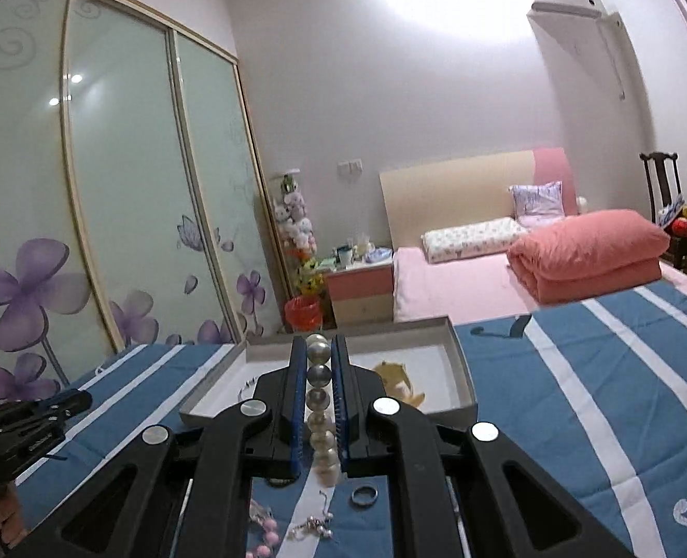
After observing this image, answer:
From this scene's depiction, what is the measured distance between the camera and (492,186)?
198.8 cm

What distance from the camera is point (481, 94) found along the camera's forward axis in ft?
6.15

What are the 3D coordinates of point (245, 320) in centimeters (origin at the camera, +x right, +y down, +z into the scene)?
(-58.4, 25.4, 185.0)

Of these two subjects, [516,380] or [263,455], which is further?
[516,380]

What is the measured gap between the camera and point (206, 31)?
62.71 inches

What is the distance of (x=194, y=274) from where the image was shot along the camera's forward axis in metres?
1.48

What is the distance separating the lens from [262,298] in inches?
82.88

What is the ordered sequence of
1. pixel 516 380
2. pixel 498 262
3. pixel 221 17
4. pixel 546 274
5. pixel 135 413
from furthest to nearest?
pixel 221 17 → pixel 498 262 → pixel 546 274 → pixel 135 413 → pixel 516 380

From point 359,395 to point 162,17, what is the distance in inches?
82.02

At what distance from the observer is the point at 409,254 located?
2.05 meters

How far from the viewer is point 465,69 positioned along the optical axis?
6.022 feet

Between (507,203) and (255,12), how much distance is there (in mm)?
2521

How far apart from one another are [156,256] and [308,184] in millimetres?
1346

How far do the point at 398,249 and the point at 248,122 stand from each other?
149.6 cm

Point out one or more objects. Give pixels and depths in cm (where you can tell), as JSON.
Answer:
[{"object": "tray", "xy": [462, 374], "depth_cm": 33.4}, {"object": "earring", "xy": [314, 529], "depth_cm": 19.2}, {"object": "white pearl bracelet", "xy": [322, 410]}, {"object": "ring", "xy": [365, 494]}]

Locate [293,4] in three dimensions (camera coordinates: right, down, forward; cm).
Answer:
(-35.4, -221.5, 185.7)

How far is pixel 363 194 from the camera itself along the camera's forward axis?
223.9cm
